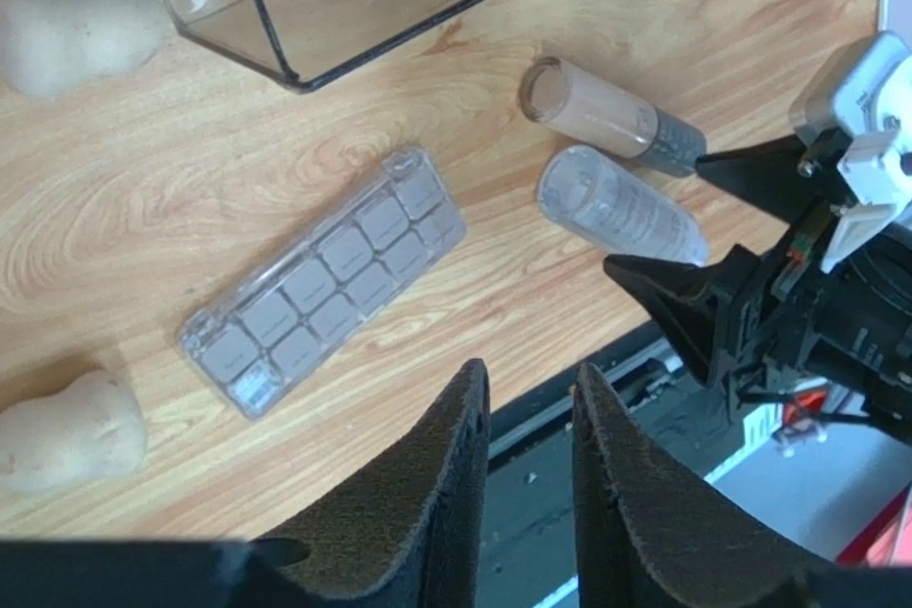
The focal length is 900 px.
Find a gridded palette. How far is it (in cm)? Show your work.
Pixel: (273, 324)
Edges: (210, 379), (443, 185)
Size in the image = sqrt((443 - 210)^2 + (379 - 185)^2) = 303 px
Actual size ≈ 12.8 cm
Depth = focal length * actual size / size in the image = 900 * 12.8 / 303 = 38.0 cm
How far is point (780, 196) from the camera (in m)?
0.428
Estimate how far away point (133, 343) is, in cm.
34.6
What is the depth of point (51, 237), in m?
0.313
